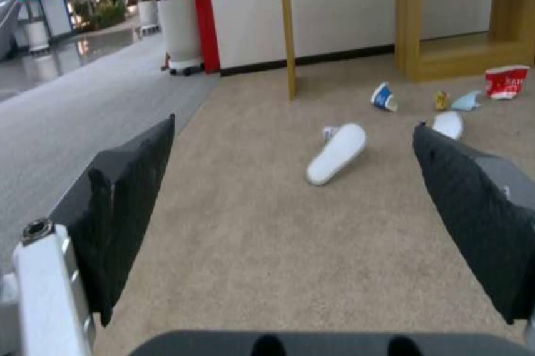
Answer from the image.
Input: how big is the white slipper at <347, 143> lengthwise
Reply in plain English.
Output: 0.235 m.
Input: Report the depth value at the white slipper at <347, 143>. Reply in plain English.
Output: Somewhere near 1.000 m.
